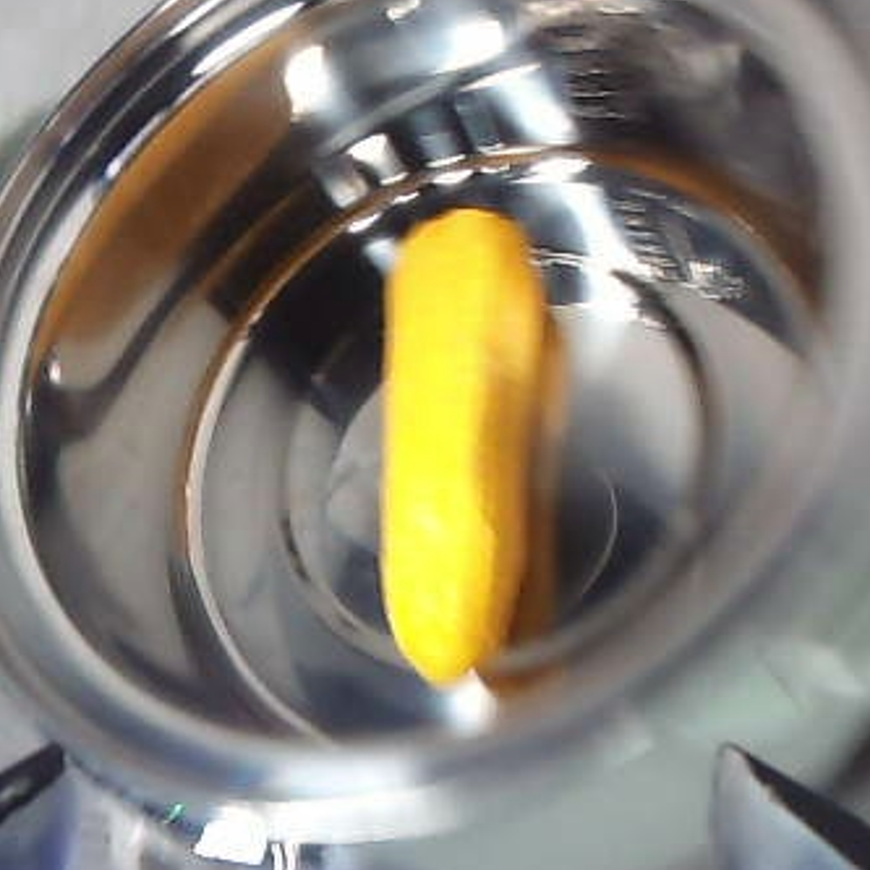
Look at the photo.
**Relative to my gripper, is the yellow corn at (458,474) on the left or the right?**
Right.

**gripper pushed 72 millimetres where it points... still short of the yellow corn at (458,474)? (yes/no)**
Yes.

